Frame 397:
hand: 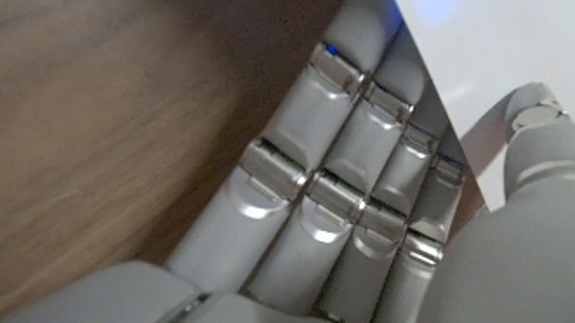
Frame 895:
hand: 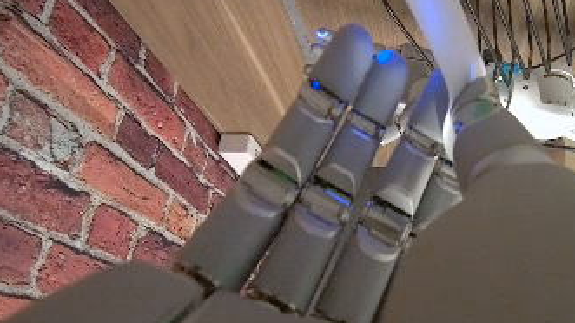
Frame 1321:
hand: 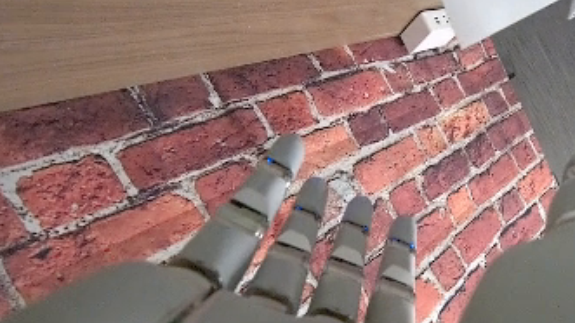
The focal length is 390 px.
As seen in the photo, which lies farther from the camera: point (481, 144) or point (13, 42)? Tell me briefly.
Point (481, 144), I'd say.
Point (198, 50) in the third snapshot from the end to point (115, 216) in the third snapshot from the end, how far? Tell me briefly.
Around 0.057 m.
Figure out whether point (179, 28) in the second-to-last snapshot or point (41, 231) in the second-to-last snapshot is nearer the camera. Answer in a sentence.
Point (41, 231) in the second-to-last snapshot is nearer.
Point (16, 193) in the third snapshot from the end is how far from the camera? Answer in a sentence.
I'd estimate 0.129 m.
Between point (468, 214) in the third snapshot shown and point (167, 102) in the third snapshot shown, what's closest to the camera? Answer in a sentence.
That would be point (167, 102) in the third snapshot shown.
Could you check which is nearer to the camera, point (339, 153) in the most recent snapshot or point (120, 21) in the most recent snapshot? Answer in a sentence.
The nearer one is point (120, 21) in the most recent snapshot.
